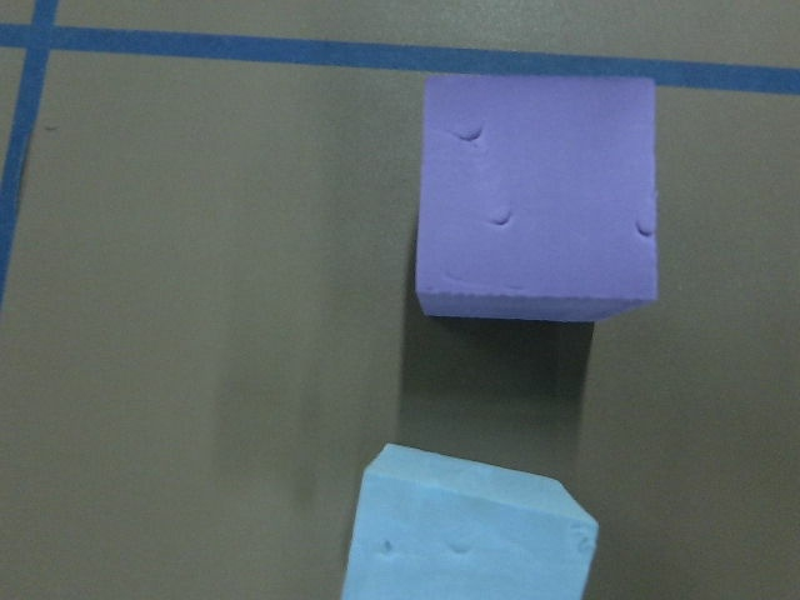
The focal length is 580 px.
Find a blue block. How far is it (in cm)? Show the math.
Position in the image: (448, 528)
Edge pixels: (355, 520), (590, 559)
Size in pixels = √((590 - 355)² + (559 - 520)²) = 238 px
True size ≈ 5.9 cm
Depth = focal length · true size / size in pixels = 580 · 5.9 / 238 = 14.4 cm
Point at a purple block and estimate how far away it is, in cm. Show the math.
Position in the image: (538, 205)
Edge pixels: (421, 198), (655, 198)
Size in pixels = 655 - 421 = 234 px
True size ≈ 6.0 cm
Depth = focal length · true size / size in pixels = 580 · 6.0 / 234 = 14.9 cm
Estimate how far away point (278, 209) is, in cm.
21.8
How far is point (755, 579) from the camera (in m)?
0.192
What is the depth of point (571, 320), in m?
0.200
